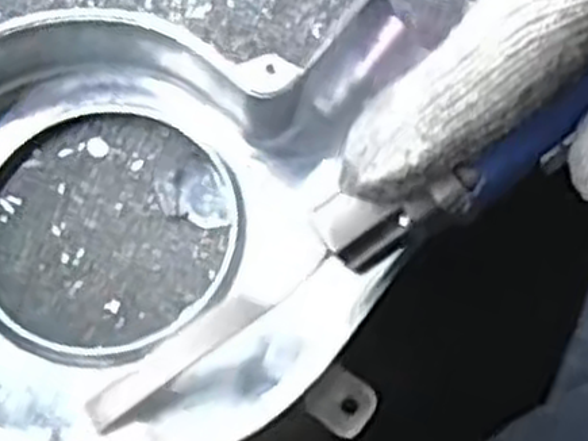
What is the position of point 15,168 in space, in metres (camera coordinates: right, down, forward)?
(-0.091, -0.017, 0.332)

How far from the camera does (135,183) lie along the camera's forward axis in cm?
32.9

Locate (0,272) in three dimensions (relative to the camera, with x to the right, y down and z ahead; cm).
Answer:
(-9.2, 1.6, 31.8)

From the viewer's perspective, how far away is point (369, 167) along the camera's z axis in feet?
0.839

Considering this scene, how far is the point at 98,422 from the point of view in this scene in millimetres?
296

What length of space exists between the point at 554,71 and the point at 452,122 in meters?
0.026

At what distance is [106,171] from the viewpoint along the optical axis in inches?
13.05

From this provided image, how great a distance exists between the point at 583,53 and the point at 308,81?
4.37 inches

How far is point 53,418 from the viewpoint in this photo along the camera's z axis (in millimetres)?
298

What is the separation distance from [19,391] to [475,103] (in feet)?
0.518

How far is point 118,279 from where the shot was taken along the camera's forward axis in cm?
31.8

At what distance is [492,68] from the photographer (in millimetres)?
240

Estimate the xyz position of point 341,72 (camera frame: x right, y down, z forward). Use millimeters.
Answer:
(15, -48, 330)

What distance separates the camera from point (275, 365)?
0.305 meters

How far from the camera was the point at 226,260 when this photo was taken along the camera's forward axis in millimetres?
320

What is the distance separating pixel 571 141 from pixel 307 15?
0.407ft

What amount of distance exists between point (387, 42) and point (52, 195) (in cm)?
12.0
